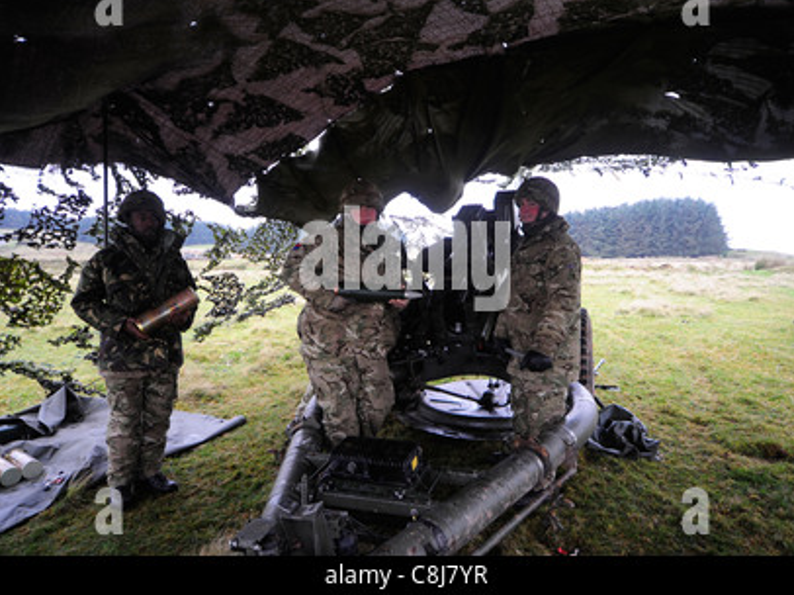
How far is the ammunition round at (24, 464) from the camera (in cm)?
387.3
